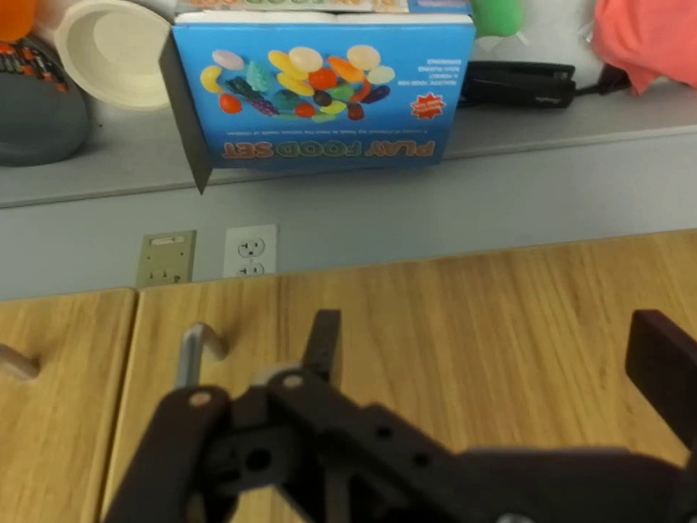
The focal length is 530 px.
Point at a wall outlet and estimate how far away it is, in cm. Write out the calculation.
Position in the image: (167, 251)
Edges: (139, 262), (193, 256)
Apparent span = √((193 - 139)² + (262 - 256)²) = 54 px
Actual span ≈ 6.9 cm
Distance from the camera = focal length · actual span / apparent span = 530 · 6.9 / 54 = 67.7 cm
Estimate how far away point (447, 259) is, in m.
0.234
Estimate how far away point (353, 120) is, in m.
0.578
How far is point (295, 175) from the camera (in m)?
0.734
